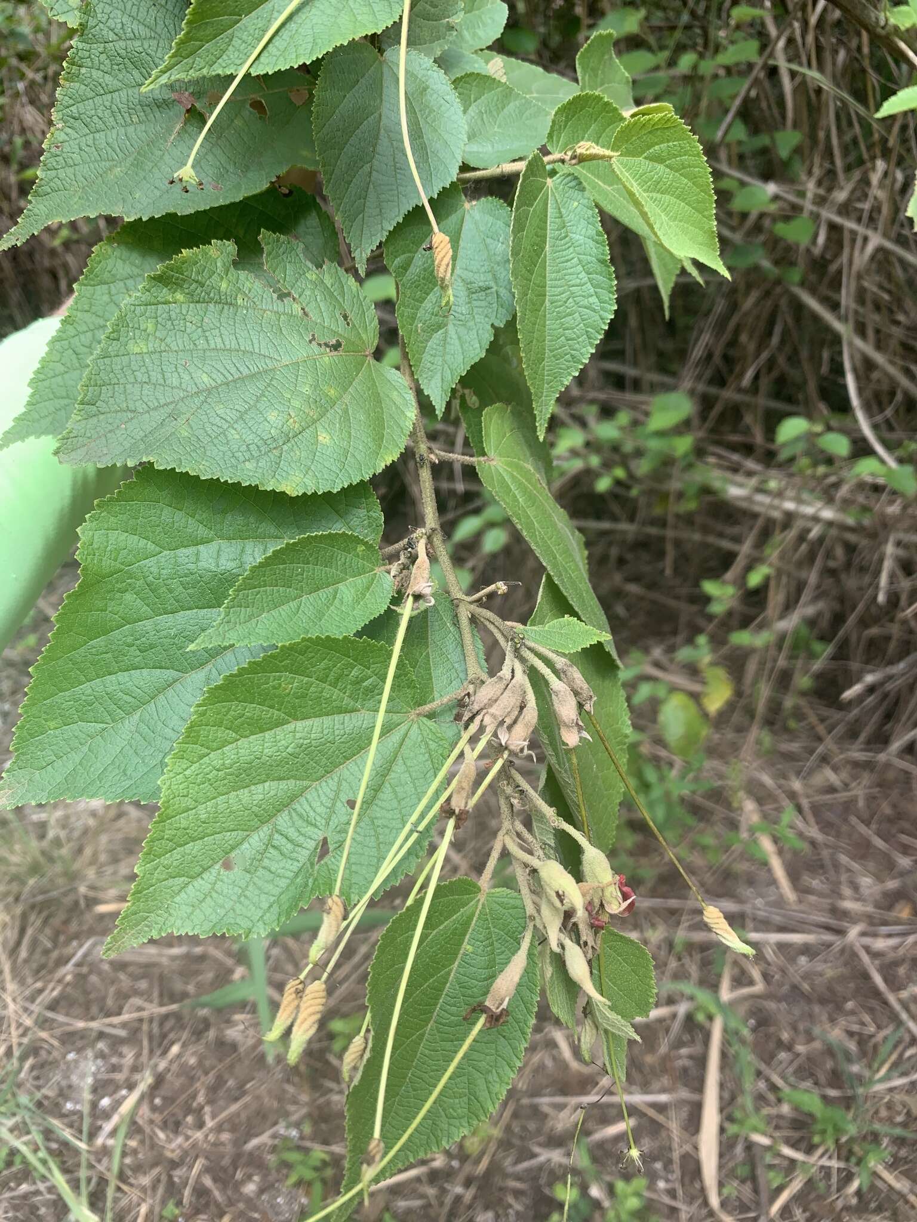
Question: Find the true width of the drooping leaf at pixel (243, 375).
Answer: Close to 3.3 inches.

Question: Tell me the actual length of the dried seed pod at pixel (307, 1020).
Answer: around 1.0 inches

Question: What's the camera depth reading for the pale green stem at pixel (408, 974)?
Answer: Close to 14.0 inches.

